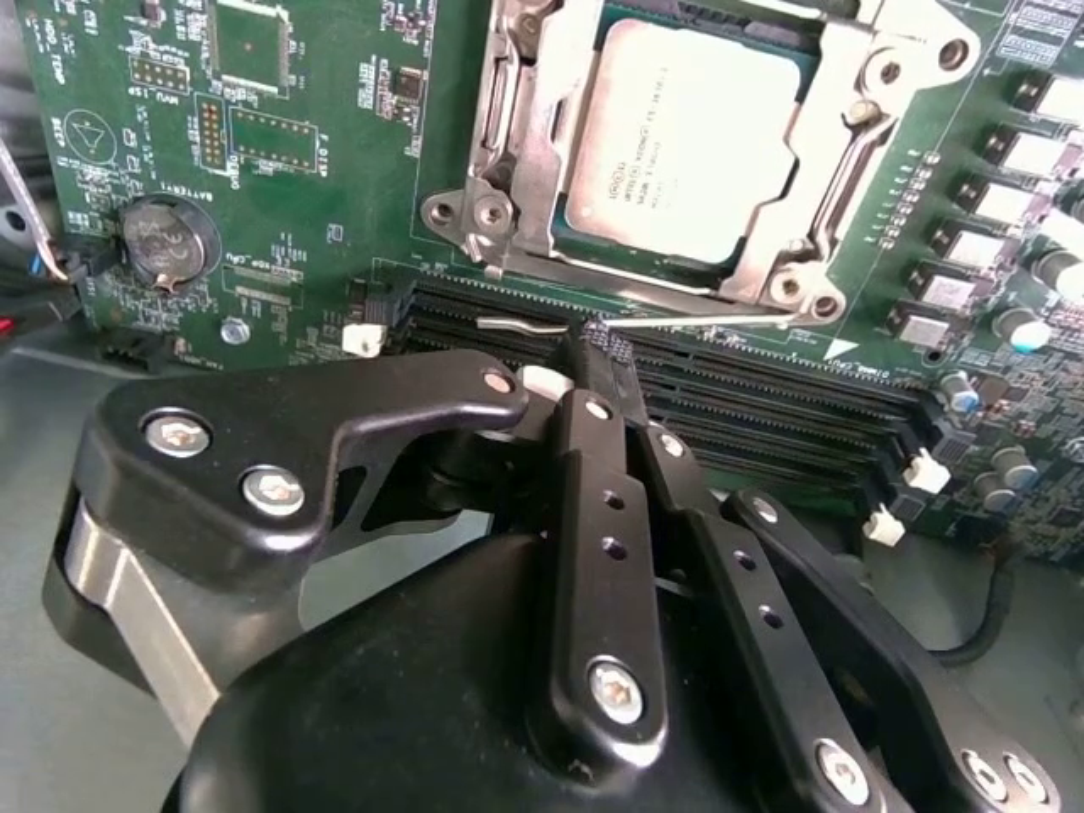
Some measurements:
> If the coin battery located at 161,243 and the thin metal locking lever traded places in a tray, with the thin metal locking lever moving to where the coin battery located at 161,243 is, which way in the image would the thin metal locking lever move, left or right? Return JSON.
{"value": "left"}
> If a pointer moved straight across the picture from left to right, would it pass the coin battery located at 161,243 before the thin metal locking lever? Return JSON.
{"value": "yes"}
